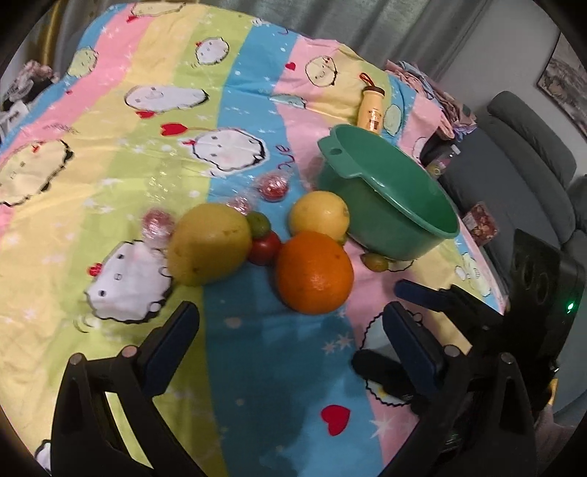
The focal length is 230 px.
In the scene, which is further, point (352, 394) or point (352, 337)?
point (352, 337)

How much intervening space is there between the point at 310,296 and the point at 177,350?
94 millimetres

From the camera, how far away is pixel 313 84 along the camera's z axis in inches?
18.29

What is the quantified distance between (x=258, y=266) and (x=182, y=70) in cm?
48.9

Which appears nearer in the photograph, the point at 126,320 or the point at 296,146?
the point at 126,320

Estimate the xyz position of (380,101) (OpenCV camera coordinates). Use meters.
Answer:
(0.235, -0.376, 0.497)

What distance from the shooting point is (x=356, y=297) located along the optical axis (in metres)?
0.201

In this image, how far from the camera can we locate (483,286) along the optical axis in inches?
14.15

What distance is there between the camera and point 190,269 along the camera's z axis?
13.1cm

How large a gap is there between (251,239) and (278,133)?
0.249 metres

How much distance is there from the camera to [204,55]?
34.9 cm

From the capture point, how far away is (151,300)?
131 mm

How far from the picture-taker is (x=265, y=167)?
27.5 centimetres

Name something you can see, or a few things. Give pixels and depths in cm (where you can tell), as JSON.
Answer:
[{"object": "large yellow-green fruit", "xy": [209, 244], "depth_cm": 13.0}, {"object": "grey sofa", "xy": [514, 147]}, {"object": "cream bottle", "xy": [372, 110], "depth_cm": 49.9}, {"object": "empty green basin", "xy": [367, 180], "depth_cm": 18.4}, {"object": "yellow lemon", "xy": [319, 217], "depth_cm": 18.9}, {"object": "orange", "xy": [314, 272], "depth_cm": 15.0}]

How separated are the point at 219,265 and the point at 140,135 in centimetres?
23.3

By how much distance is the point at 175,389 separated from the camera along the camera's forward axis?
0.335 feet

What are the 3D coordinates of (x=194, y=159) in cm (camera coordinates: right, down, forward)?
(-11.7, -9.4, 23.3)

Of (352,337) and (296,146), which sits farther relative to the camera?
(296,146)
